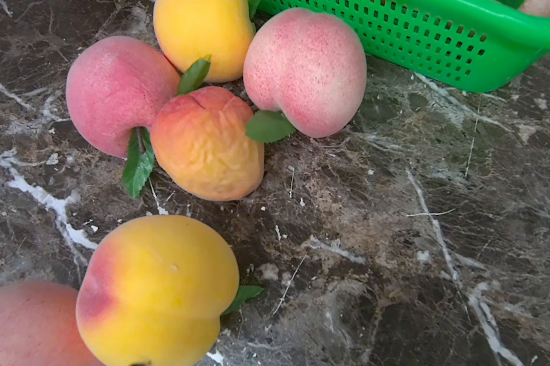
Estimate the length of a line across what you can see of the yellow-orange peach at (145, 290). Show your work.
Real span: about 7.2 cm
Opposite edges: (89, 267), (220, 322)
Apparent span = sqrt((220 - 89)^2 + (322 - 267)^2) = 142 px
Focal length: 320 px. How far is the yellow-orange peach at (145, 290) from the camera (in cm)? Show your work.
Distance from the camera = focal length * real span / apparent span = 320 * 7.2 / 142 = 16.2 cm
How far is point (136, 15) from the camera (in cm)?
30.7
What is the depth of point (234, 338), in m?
0.216
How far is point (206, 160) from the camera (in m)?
0.194
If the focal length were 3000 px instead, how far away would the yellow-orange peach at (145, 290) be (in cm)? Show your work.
Distance from the camera = focal length * real span / apparent span = 3000 * 7.2 / 142 = 152.1 cm
